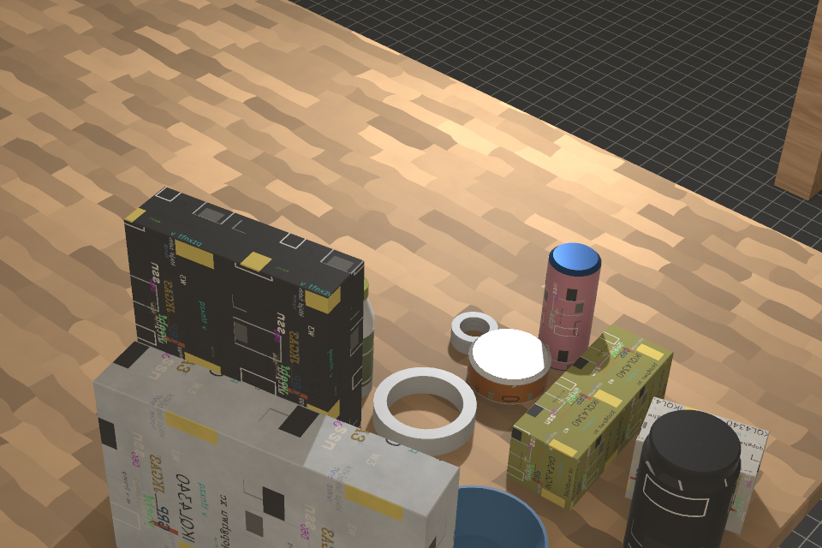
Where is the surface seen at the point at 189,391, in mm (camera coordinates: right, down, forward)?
(-176, 94, 1093)

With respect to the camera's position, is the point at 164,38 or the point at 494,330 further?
the point at 164,38

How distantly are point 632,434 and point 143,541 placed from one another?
48.4cm

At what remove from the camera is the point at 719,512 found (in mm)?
1159

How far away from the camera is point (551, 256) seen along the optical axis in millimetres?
1370

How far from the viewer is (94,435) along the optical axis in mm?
1336

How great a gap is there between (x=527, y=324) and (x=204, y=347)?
437 millimetres

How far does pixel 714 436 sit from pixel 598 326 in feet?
1.14

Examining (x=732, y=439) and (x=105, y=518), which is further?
(x=105, y=518)

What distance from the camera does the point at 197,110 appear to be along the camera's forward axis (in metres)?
1.81

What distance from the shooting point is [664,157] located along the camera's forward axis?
2.87 meters

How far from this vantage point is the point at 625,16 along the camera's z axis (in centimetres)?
335.0

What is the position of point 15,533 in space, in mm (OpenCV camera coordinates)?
(-356, 233, 1237)

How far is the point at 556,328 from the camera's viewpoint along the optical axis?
4.588 ft

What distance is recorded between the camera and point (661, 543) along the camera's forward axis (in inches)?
46.49

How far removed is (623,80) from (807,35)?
531 mm

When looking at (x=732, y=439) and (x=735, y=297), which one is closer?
(x=732, y=439)
